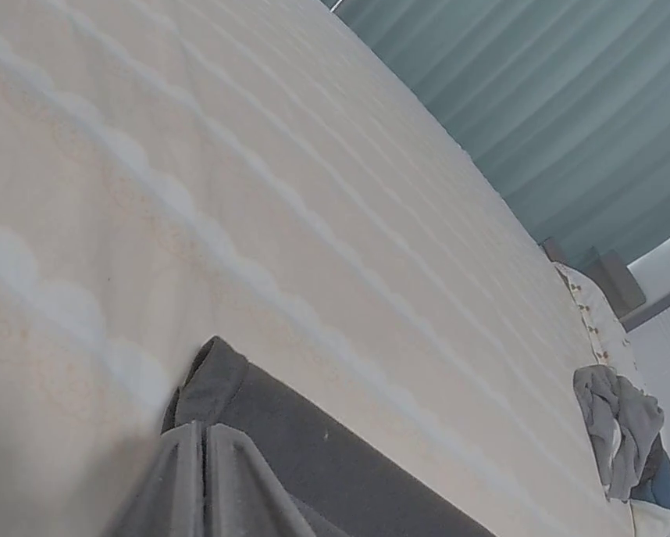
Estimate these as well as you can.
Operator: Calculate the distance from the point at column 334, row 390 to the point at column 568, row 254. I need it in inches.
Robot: Approximately 80.6 inches.
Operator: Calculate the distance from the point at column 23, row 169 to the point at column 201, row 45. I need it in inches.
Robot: Approximately 8.8 inches.
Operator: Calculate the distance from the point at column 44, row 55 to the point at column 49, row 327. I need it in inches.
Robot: Approximately 5.6 inches.
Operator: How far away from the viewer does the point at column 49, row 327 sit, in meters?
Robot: Approximately 0.100 meters.
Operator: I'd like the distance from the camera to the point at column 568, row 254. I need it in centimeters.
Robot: Approximately 190.3 centimeters.
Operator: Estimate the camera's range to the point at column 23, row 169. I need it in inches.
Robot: Approximately 4.4 inches.
